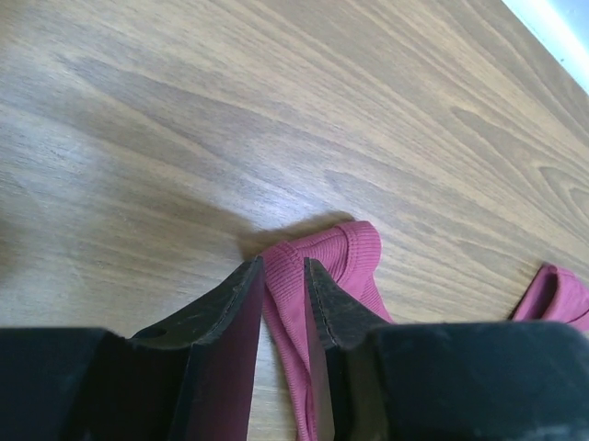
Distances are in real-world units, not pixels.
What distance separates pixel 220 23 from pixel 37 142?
8.7cm

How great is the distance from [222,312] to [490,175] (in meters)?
0.219

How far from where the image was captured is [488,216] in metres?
0.247

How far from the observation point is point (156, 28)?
0.470 ft

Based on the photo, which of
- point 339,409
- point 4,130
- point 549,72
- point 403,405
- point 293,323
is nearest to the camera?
point 403,405

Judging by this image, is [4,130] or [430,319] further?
[430,319]

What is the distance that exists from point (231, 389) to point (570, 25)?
29.9 cm

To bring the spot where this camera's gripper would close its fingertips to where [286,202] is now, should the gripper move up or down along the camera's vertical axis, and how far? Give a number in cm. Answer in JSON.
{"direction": "up", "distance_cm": 2.8}

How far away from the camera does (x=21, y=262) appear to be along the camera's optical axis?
142mm

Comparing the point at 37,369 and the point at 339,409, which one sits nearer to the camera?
the point at 37,369

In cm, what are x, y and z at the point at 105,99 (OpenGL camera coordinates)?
(-7.6, 5.0, -14.1)

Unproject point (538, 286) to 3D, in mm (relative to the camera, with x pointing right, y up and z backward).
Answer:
(192, -48, -283)

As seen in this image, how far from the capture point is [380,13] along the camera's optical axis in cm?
18.1

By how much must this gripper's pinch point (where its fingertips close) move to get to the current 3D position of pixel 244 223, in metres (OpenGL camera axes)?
(-0.020, 0.017, -0.026)

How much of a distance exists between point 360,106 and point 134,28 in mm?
109

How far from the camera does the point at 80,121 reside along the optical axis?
13.9 cm

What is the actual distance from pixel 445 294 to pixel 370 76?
0.500 ft

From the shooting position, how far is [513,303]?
11.03 inches

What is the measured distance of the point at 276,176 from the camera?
0.177 meters

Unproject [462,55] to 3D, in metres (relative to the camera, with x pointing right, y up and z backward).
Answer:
(0.096, 0.099, -0.208)

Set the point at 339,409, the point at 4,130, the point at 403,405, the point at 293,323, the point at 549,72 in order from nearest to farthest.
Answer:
1. the point at 403,405
2. the point at 339,409
3. the point at 4,130
4. the point at 293,323
5. the point at 549,72

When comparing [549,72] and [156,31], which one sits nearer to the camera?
[156,31]

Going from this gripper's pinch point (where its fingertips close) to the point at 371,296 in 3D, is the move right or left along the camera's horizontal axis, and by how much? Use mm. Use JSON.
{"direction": "right", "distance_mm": 49}

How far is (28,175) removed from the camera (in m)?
0.136

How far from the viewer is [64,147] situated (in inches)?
5.48

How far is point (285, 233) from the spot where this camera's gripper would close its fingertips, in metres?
0.039

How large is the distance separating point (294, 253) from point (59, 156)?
105mm
